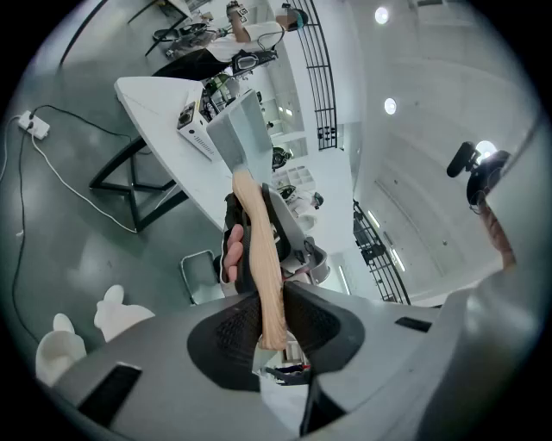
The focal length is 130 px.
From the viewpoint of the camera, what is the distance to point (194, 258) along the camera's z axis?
132.2 cm

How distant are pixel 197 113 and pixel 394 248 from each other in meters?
8.500

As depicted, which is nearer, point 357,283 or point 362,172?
point 357,283

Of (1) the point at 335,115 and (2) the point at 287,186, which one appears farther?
(1) the point at 335,115

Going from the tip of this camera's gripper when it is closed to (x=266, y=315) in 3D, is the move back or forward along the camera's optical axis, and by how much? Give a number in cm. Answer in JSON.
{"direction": "back", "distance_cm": 2.8}

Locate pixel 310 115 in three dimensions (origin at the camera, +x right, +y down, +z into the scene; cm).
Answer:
(126.4, -386.9, 397.0)

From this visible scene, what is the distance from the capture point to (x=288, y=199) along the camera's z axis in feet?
6.475

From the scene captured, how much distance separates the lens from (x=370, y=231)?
175.55 inches

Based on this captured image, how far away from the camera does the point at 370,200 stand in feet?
22.803

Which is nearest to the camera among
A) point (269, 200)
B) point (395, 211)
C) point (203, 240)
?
point (269, 200)

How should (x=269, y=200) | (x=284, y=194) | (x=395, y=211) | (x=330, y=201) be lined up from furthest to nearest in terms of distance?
(x=395, y=211)
(x=330, y=201)
(x=284, y=194)
(x=269, y=200)

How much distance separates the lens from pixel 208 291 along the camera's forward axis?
4.413ft

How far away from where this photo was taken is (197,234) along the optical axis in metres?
1.506

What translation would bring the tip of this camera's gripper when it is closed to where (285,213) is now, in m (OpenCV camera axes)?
(0.004, -0.062, 0.045)

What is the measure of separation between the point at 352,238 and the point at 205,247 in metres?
2.731

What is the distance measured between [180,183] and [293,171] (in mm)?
4129

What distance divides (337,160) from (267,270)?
5.181 m

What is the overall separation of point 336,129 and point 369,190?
4.278m

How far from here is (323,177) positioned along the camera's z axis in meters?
3.810

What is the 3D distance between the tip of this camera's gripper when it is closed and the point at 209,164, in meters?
0.675

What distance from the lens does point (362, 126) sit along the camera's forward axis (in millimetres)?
4175

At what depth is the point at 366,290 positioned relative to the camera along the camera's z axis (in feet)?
11.430

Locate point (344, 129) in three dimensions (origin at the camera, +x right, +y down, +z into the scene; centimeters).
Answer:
(330.8, -437.5, 509.5)

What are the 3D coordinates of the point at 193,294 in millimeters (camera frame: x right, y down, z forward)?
(-861, 779, 1121)

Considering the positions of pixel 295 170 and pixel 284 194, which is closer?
pixel 284 194

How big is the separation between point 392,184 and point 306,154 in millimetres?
4539

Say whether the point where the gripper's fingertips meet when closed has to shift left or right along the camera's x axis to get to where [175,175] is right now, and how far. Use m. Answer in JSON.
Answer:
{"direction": "left", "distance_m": 0.337}
